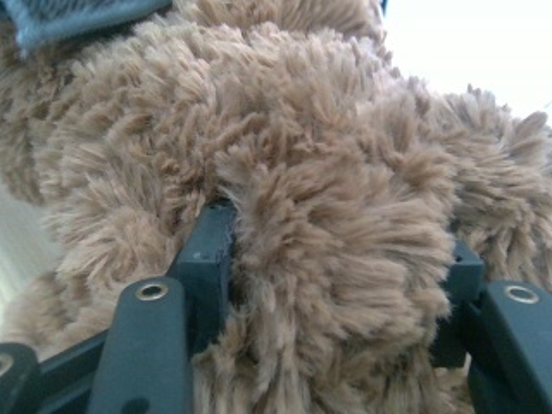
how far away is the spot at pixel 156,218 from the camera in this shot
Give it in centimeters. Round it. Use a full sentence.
From the viewpoint of this photo, the spot at pixel 156,218 is 10cm away.
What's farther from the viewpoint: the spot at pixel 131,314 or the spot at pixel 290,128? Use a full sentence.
Comparing the spot at pixel 131,314 with the spot at pixel 290,128, the object at greater depth is the spot at pixel 290,128.
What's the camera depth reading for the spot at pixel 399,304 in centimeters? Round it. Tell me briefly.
The spot at pixel 399,304 sits 7cm from the camera.
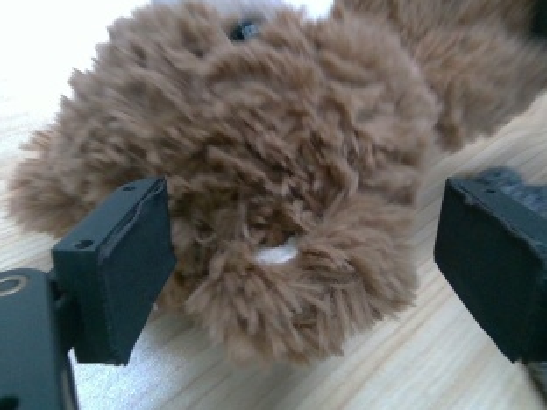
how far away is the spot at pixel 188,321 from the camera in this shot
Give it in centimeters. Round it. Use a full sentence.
From the viewpoint of this photo, the spot at pixel 188,321 is 16cm away.
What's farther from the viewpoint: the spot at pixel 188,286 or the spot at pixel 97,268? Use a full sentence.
Comparing the spot at pixel 188,286 with the spot at pixel 97,268, the object at greater depth is the spot at pixel 188,286.
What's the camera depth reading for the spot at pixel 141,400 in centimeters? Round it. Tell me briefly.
The spot at pixel 141,400 sits 14cm from the camera.
